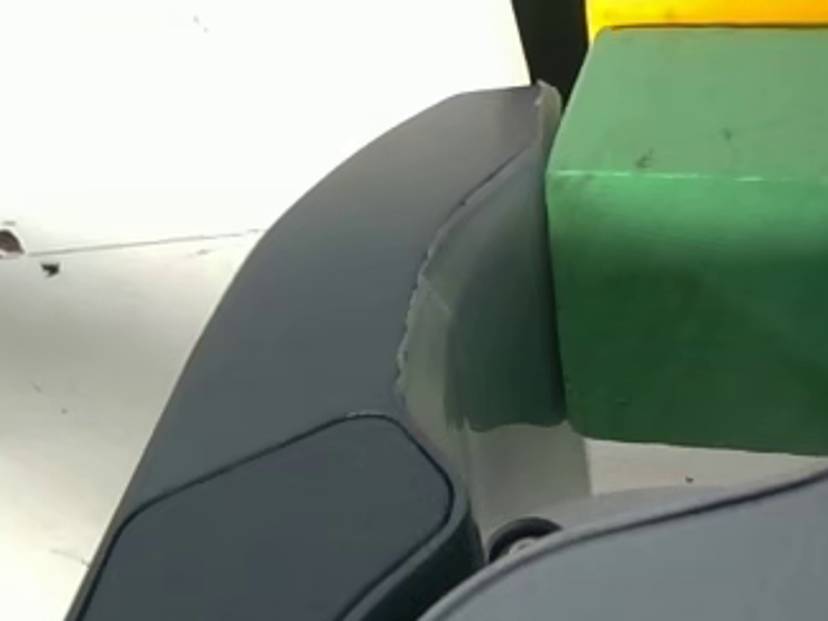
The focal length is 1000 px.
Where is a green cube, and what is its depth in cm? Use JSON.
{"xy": [737, 169], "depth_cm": 10.3}
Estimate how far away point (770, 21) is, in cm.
13.5
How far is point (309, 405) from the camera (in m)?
0.077
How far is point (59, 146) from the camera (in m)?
0.267
